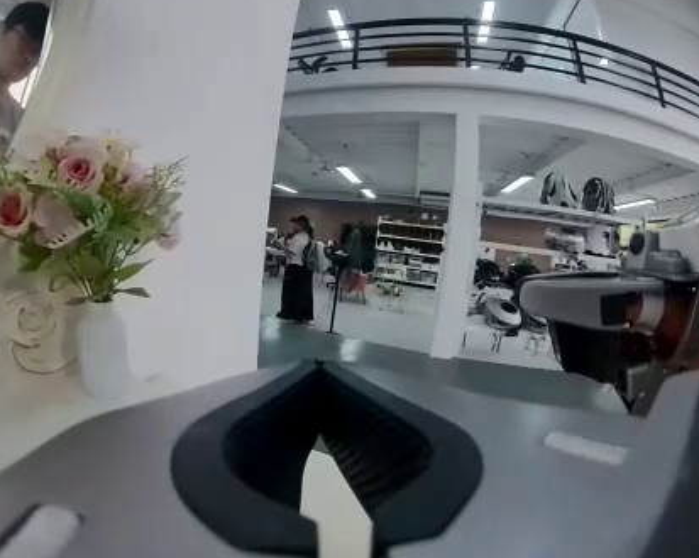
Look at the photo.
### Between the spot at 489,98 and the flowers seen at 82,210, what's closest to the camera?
The flowers seen at 82,210.

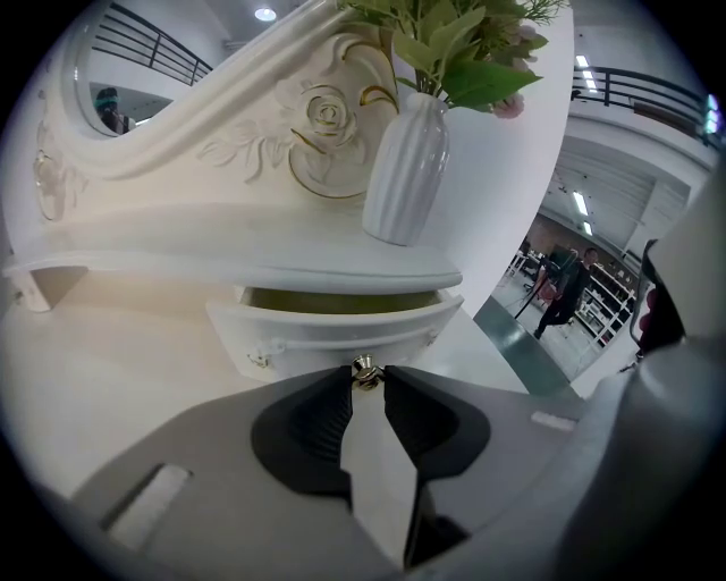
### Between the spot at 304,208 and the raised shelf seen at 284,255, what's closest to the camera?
The raised shelf seen at 284,255.

